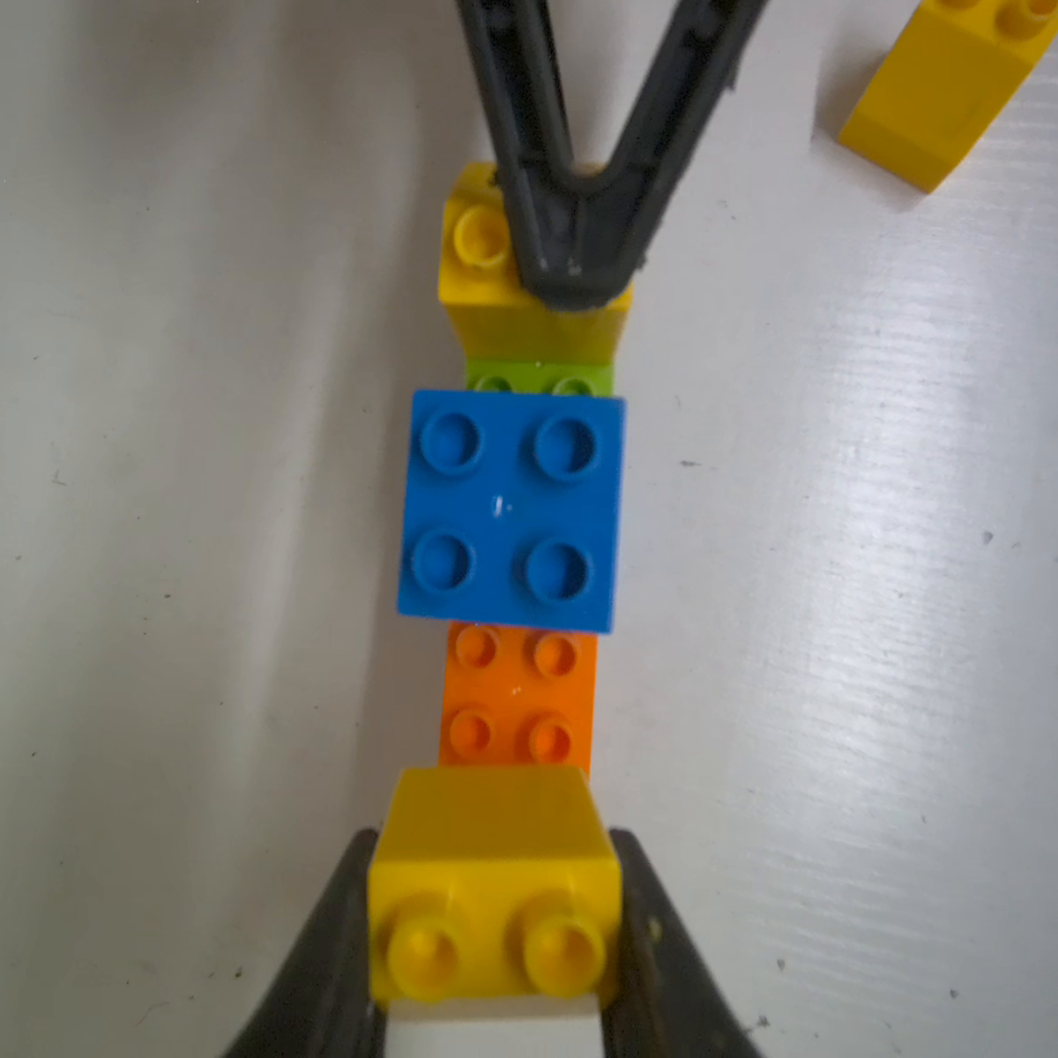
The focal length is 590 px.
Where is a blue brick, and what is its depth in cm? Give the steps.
Position in the image: (512, 497)
Edge pixels: (405, 502), (618, 516)
Apparent size = √((618 - 405)² + (516 - 502)²) = 213 px
Actual size ≈ 3.7 cm
Distance = focal length · actual size / apparent size = 590 · 3.7 / 213 = 10.2 cm
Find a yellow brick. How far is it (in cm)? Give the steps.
Position in the image: (495, 868)
Edge pixels: (367, 888), (619, 883)
Apparent size = √((619 - 367)² + (888 - 883)²) = 252 px
Actual size ≈ 3.2 cm
Distance = focal length · actual size / apparent size = 590 · 3.2 / 252 = 7.5 cm
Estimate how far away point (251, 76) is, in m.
0.20
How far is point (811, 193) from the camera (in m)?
0.18
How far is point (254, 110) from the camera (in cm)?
20.1
